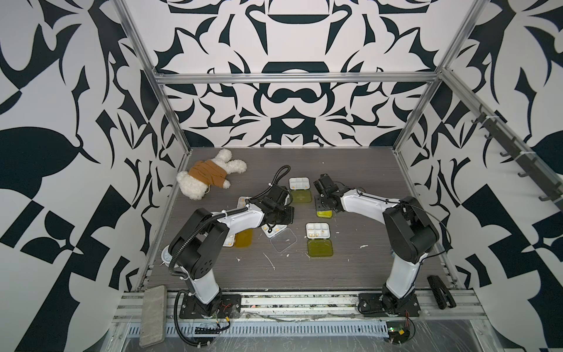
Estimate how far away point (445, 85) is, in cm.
87.5
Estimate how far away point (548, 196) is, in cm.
53.9
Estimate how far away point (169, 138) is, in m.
1.109
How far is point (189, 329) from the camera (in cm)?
71.4
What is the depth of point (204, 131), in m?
1.186
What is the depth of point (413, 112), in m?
1.102
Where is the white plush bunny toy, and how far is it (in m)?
(194, 184), 0.976 m
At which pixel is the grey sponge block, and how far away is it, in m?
(153, 317), 0.707 m
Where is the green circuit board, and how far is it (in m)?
(398, 331), 0.716 m
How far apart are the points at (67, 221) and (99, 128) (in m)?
0.284
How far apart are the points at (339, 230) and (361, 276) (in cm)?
18.6
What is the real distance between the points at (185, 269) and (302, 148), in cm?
91.5
